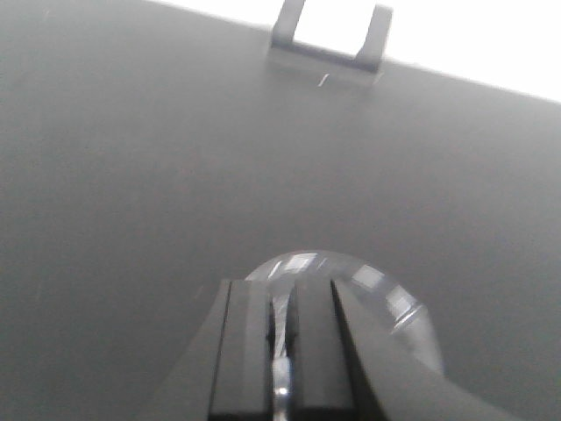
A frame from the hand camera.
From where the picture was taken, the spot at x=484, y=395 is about 255 mm away.
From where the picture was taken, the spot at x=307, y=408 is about 74 mm away.
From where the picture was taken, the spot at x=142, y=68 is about 494 mm away.
